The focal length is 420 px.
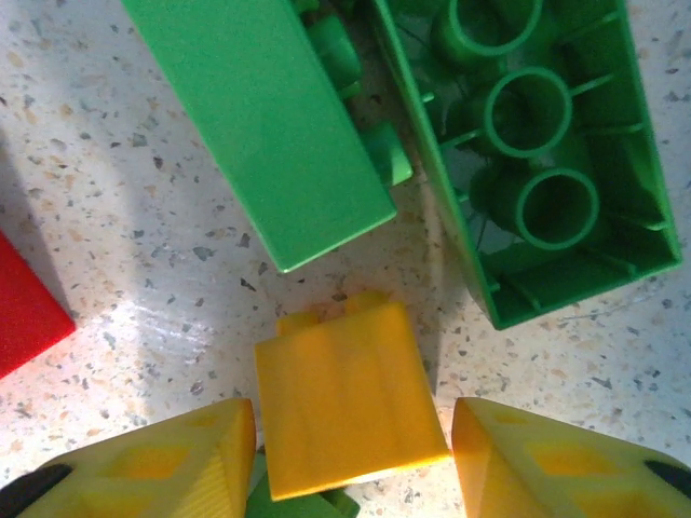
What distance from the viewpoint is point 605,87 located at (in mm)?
66

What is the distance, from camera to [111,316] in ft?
0.323

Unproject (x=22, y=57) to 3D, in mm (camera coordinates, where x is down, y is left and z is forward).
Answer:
(-41, 65, 84)

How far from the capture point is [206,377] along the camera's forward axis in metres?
0.102

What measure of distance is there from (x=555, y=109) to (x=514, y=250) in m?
0.031

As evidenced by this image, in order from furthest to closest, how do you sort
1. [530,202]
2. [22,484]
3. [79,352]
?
1. [79,352]
2. [530,202]
3. [22,484]

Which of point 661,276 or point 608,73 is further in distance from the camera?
point 661,276

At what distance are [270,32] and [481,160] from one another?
0.049 m

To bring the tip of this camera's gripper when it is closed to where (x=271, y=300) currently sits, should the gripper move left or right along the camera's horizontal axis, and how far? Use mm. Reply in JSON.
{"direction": "left", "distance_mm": 19}

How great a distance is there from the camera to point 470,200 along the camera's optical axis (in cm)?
8.5

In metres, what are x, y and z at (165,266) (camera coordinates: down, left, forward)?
(0.001, 0.041, 0.095)

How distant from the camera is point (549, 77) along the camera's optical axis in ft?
0.202

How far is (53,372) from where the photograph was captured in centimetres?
10.3

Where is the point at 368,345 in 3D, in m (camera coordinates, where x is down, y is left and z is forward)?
(0.016, -0.004, 0.080)

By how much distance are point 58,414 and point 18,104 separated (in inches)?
2.92

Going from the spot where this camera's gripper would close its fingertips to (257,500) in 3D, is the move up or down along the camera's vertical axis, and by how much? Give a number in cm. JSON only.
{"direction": "down", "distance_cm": 1.8}

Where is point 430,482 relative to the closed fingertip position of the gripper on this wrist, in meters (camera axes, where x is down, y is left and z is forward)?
(0.022, -0.020, 0.015)

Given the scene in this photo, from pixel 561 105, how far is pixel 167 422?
85 mm

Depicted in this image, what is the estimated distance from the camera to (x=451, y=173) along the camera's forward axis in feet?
0.278

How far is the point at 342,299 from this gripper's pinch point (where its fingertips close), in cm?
2.7

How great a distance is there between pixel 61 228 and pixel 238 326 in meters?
0.045

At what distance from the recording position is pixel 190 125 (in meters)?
0.086

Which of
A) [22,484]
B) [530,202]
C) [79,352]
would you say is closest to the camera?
[22,484]

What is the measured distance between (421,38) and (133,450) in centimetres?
8.9

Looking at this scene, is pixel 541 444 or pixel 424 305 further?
pixel 424 305

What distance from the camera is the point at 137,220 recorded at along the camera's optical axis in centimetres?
9.2

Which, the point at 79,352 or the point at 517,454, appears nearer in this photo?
the point at 517,454
